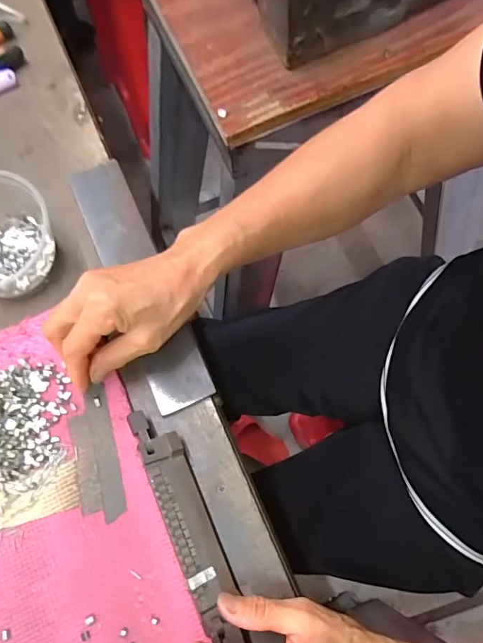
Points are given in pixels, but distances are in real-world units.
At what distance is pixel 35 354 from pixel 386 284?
0.372 meters

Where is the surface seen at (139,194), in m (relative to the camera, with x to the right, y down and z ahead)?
(-0.302, -0.354, 1.382)

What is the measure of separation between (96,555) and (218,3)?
59.9 cm

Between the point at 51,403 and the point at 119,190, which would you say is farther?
the point at 119,190

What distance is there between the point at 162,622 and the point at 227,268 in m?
0.269

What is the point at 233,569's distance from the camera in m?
0.296

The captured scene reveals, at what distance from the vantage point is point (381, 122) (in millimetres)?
346

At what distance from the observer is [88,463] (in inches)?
12.84

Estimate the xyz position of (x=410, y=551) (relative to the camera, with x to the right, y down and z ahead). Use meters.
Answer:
(0.189, 0.259, 0.424)

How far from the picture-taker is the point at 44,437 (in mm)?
335

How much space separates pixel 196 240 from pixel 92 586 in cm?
27.1

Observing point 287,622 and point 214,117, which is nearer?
point 287,622

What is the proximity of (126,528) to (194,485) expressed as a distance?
0.202 ft

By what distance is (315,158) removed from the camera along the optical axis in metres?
0.349

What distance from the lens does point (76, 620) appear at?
282 mm

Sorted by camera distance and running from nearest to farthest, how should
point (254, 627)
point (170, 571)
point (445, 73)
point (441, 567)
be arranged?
point (254, 627) < point (170, 571) < point (445, 73) < point (441, 567)

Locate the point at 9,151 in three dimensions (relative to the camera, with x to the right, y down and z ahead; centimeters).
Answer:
(-22.9, -15.9, 47.1)

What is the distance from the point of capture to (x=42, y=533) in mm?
310

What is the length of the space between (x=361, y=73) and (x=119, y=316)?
1.294 ft

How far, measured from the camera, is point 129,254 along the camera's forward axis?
1.324ft

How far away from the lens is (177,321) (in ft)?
1.064

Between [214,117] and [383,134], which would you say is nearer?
[383,134]

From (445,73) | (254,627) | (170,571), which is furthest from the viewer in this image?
(445,73)
